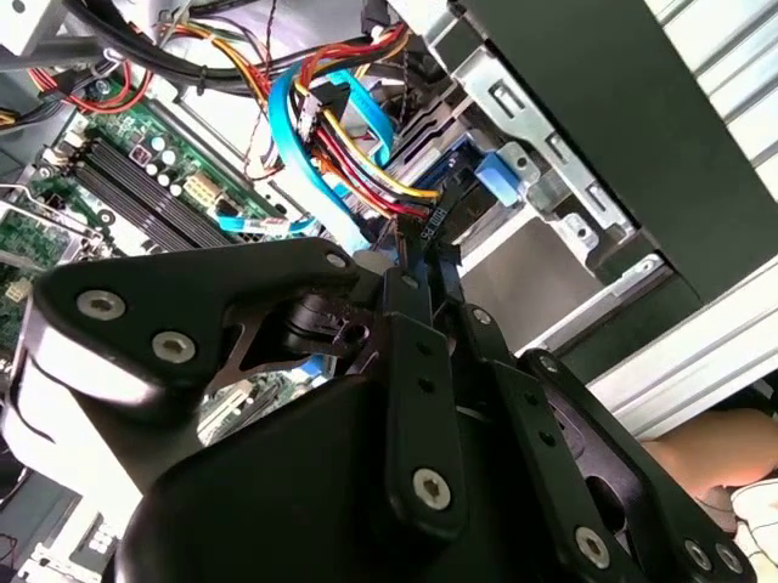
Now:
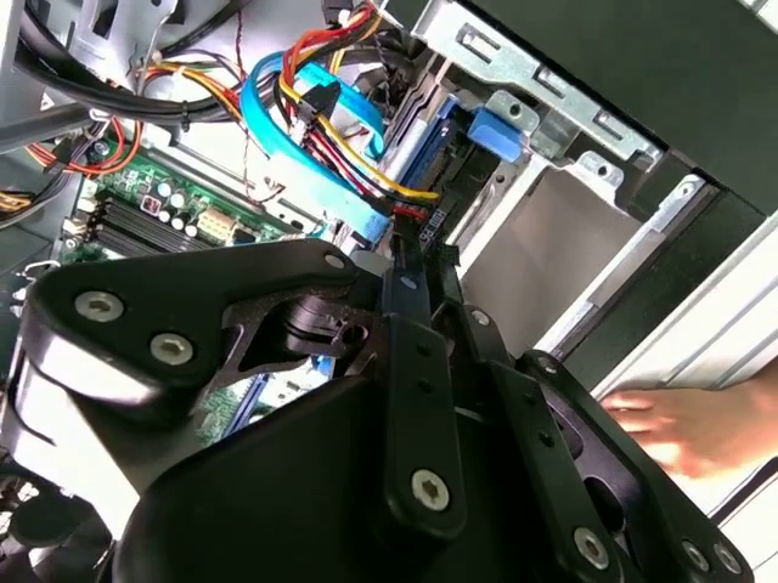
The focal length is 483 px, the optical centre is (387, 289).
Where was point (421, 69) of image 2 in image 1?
[435, 95]
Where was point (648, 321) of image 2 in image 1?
[590, 371]
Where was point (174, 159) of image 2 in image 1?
[174, 116]
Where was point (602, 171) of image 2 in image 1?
[581, 233]
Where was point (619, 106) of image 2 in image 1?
[609, 183]
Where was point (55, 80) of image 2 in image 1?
[83, 12]
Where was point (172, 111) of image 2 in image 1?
[190, 72]
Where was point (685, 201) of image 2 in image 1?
[643, 275]
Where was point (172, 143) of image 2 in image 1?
[176, 100]
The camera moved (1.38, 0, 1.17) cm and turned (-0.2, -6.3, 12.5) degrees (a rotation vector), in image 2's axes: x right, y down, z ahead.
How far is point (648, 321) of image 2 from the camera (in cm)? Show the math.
Match in image 1: (590, 371)
Lens distortion: small
With the camera's turn undone = (590, 371) rotated by (0.2, 6.3, -12.5) degrees = (669, 319)
Disparity in x = 669 - 648 = 21 px
Pixels from centre = 669 - 387 = 282 px
Depth = (focal length * move right - pixels from centre * move ahead) / disparity = (483 * 1.38 - 282 * 1.17) / 21 = (666.54 - 329.94) / 21 = 336.6 / 21 = 16.0 cm
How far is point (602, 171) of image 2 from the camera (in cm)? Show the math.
Match in image 1: (581, 233)
Lens distortion: small
With the camera's turn undone = (581, 233) rotated by (0.2, 6.3, -12.5) degrees = (627, 180)
Disparity in x = 627 - 602 = 25 px
Pixels from centre = 627 - 387 = 240 px
Depth = (focal length * move right - pixels from centre * move ahead) / disparity = (483 * 1.38 - 240 * 1.17) / 25 = (666.54 - 280.8) / 25 = 385.74 / 25 = 15.4 cm
